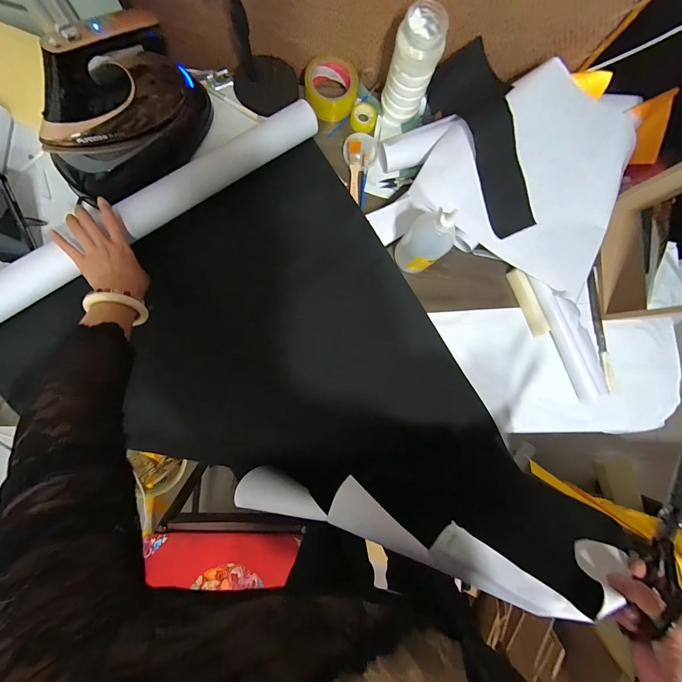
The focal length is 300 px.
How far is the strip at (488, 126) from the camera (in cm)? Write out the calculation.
Edge pixels: (449, 56), (535, 223)
Real size ≈ 36.1 cm
Size in pixels = √((535 - 449)² + (223 - 56)²) = 188 px
Depth = focal length × real size / size in pixels = 300 × 36.1 / 188 = 57.6 cm
